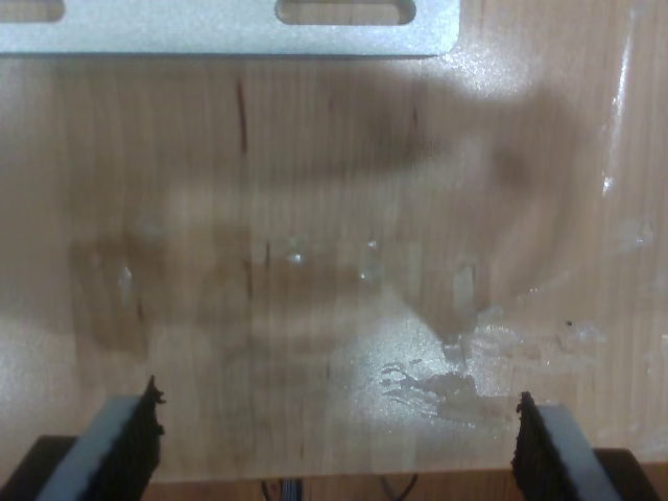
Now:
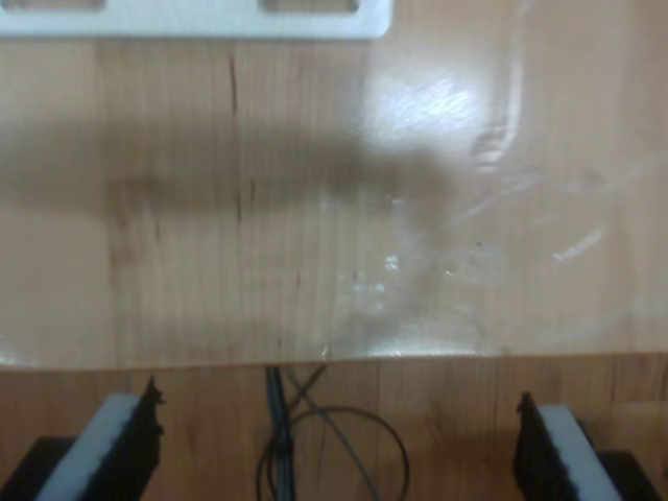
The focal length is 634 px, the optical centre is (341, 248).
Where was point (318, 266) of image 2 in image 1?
[354, 353]
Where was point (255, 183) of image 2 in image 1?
[270, 245]
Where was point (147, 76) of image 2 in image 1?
[124, 105]
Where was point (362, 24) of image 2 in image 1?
[421, 34]
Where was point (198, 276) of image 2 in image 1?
[195, 367]
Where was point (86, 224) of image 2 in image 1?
[43, 303]
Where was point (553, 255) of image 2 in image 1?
[666, 336]
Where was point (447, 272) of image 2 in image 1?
[524, 361]
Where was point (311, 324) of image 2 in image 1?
[344, 427]
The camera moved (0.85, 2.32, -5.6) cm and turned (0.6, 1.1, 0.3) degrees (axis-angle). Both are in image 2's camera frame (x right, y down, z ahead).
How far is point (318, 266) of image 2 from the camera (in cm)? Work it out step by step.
Match in image 1: (354, 353)
Lens distortion: small
Corrected for the turn = (354, 353) rotated by (-0.6, -1.1, -0.3) degrees = (342, 360)
Disparity in y = 360 - 266 = 94 px
Pixels from centre = 360 - 248 = 112 px
Depth = (focal length * move down - pixels from centre * move ahead) / disparity = (634 * 2.32 - 112 * (-5.6)) / 94 = (1470.88 - (-627.2)) / 94 = 2098.08 / 94 = 22.3 cm
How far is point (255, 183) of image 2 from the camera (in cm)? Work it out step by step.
Match in image 1: (270, 245)
Lens distortion: small
Corrected for the turn = (270, 245) rotated by (-0.6, -1.1, -0.3) degrees = (258, 252)
Disparity in y = 252 - 183 = 69 px
Pixels from centre = 252 - 248 = 4 px
Depth = (focal length * move down - pixels from centre * move ahead) / disparity = (634 * 2.32 - 4 * (-5.6)) / 69 = (1470.88 - (-22.4)) / 69 = 1493.28 / 69 = 21.6 cm
